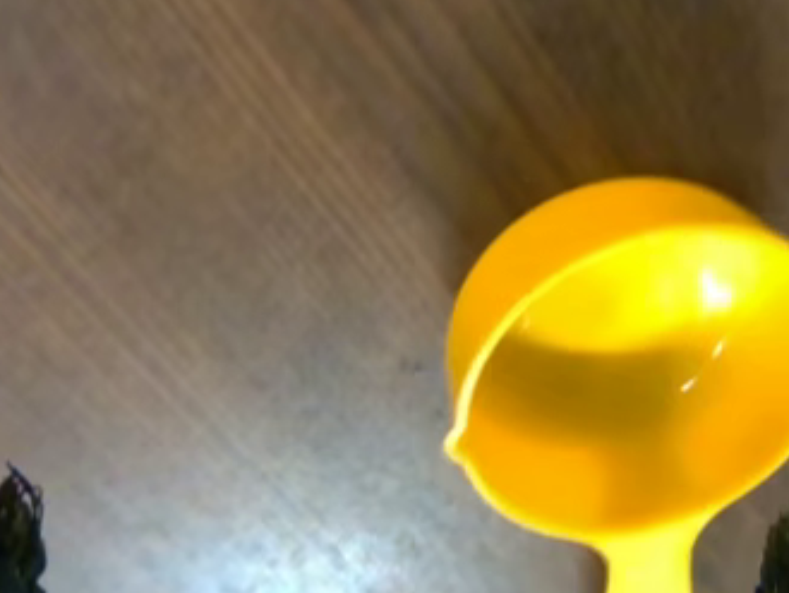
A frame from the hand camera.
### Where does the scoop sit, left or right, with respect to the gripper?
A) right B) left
A) right

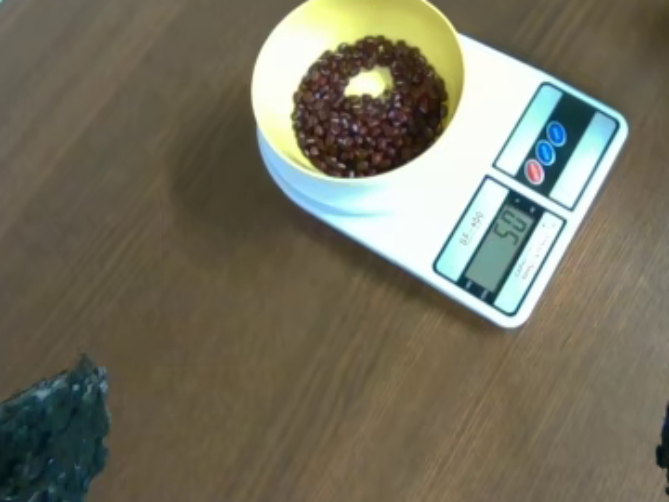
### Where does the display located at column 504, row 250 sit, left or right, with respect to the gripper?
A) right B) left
A) right

